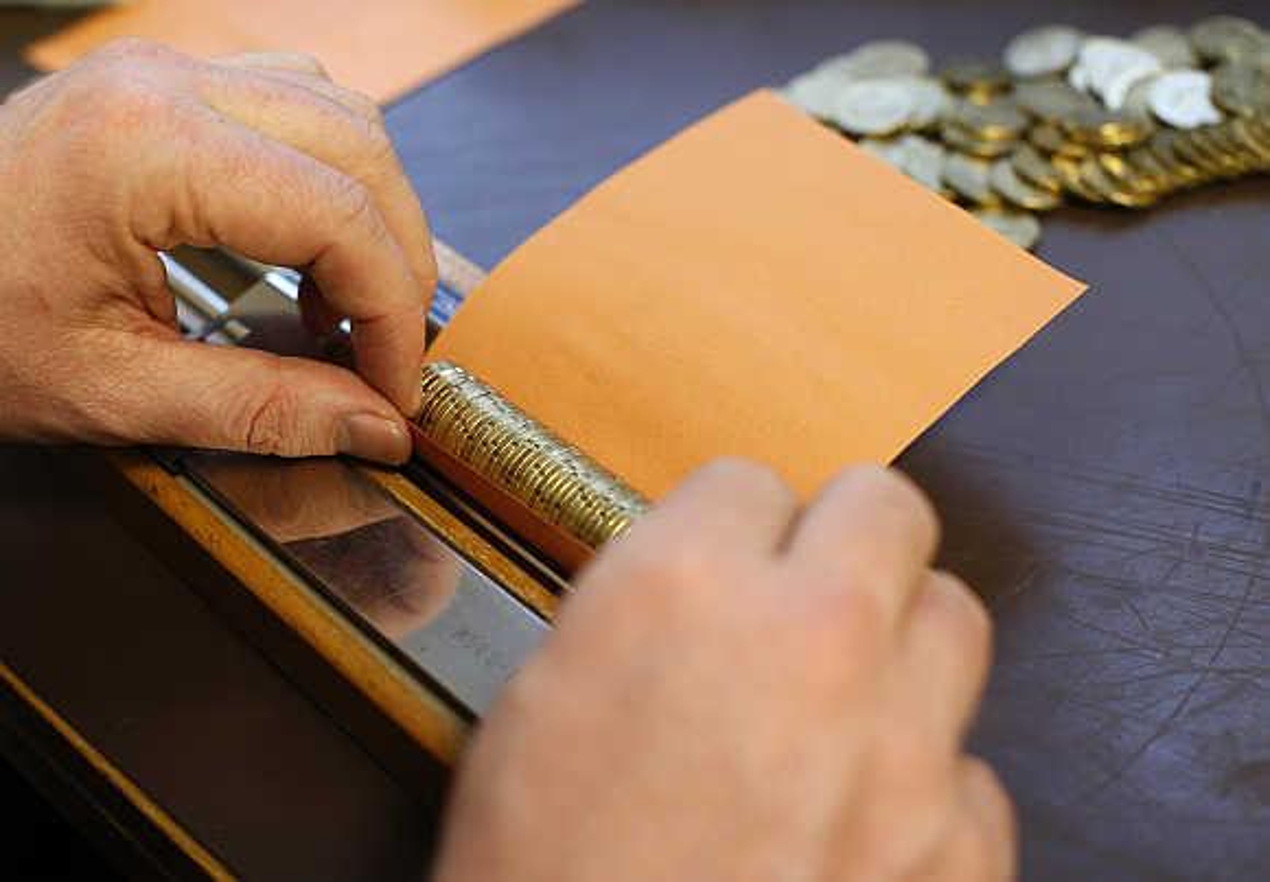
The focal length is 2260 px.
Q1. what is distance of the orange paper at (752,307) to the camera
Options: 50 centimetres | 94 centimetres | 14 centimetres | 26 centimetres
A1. 50 centimetres

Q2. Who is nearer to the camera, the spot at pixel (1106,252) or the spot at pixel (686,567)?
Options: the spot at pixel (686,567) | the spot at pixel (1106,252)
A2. the spot at pixel (686,567)

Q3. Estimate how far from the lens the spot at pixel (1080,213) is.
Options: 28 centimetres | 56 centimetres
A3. 56 centimetres

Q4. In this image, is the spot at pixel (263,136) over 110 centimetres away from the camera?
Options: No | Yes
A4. No

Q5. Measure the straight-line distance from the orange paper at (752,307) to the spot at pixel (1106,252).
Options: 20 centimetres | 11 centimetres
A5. 11 centimetres

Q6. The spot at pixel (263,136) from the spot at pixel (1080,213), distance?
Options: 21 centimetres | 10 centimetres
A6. 21 centimetres

